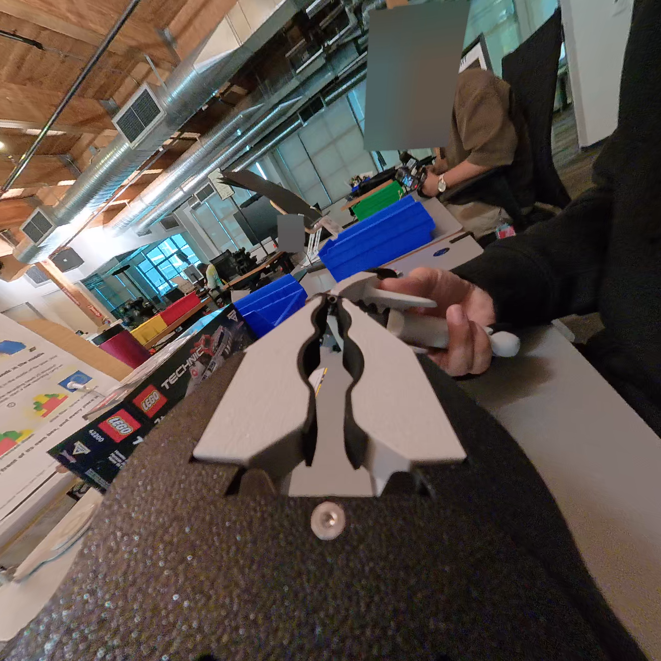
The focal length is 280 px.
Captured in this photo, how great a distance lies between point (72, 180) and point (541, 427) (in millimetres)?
6253

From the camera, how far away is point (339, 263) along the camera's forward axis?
74.0cm

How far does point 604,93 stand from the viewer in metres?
2.63

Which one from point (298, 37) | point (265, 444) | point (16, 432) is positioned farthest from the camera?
point (298, 37)

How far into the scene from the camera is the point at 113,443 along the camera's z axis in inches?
12.55

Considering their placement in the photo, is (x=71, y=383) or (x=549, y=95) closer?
(x=71, y=383)

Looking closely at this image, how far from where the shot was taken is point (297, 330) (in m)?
0.11

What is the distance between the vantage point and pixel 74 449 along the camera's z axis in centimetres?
30.6

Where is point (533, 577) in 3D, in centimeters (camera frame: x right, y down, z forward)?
(3.2, 3.9, 4.4)

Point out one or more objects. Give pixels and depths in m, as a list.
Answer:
- black Lego box (154,400): 0.342 m
- grey table (543,422): 0.203 m
- small black pin (332,299): 0.139 m
- printed instruction sheet (32,404): 0.364 m

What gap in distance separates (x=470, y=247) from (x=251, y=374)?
1.844ft

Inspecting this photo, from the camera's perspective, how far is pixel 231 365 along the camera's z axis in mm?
91

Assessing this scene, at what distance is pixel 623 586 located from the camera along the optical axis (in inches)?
4.98

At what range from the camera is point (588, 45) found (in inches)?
100.22

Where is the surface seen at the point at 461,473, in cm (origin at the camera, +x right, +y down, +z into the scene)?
(2.9, 3.2, 6.2)

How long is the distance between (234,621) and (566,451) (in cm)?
22.2

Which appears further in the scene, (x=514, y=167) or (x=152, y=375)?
(x=514, y=167)

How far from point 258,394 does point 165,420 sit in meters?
0.02
